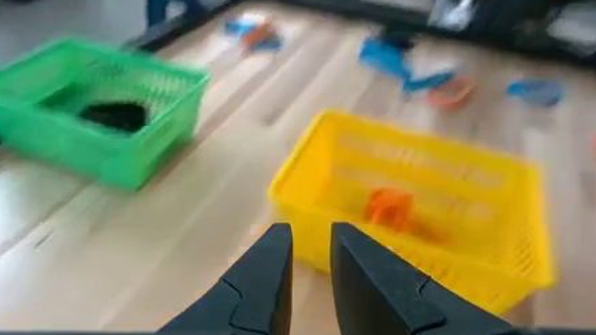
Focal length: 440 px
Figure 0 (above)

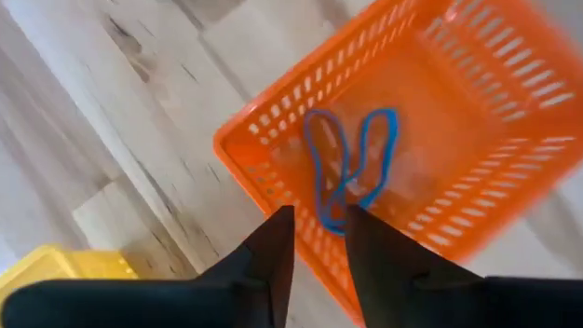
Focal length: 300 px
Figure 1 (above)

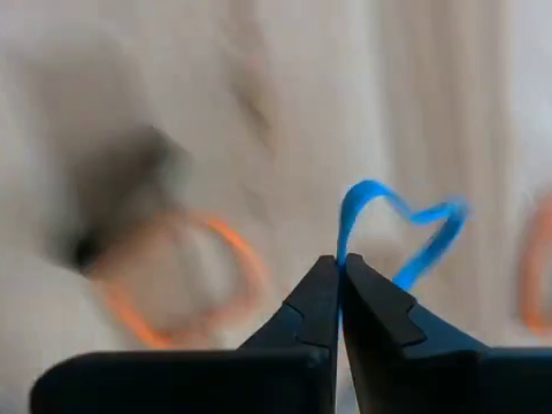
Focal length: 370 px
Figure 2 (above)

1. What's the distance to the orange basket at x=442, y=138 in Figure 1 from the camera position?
18.3 cm
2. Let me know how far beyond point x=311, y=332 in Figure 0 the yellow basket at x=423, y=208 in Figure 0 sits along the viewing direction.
8.7 cm
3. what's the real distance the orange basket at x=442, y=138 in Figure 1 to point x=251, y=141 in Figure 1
11.6 cm
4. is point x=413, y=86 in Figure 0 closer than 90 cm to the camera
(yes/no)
yes
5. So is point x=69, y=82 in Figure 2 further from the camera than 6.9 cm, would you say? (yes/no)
yes
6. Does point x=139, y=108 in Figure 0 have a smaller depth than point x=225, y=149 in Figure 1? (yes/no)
no
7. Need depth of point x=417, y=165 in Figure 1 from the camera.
18.2 cm
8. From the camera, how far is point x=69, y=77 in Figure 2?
14.1 cm
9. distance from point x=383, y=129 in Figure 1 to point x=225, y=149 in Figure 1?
10.0 cm
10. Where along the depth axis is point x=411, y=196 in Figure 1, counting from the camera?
18.1 cm
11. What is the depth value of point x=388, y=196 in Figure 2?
15.7 cm
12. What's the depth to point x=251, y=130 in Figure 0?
40.4 cm
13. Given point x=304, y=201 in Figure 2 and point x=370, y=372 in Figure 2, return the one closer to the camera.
point x=370, y=372 in Figure 2
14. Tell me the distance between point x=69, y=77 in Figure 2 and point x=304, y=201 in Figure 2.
9.8 cm
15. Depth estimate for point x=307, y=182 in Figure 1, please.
18.4 cm
